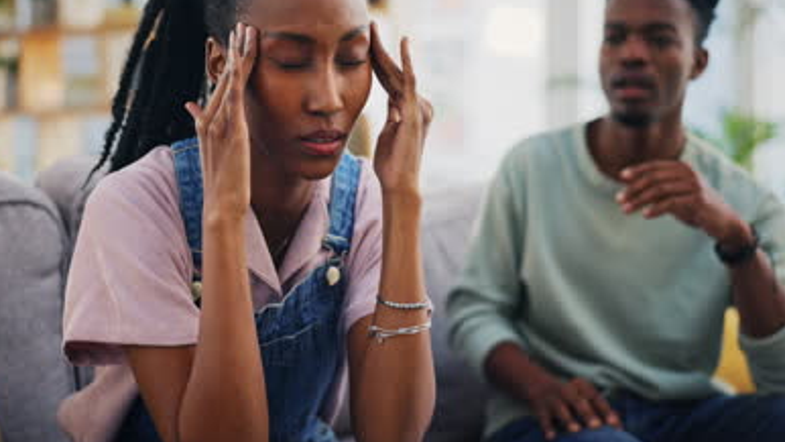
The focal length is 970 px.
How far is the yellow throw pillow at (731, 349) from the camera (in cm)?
193.5
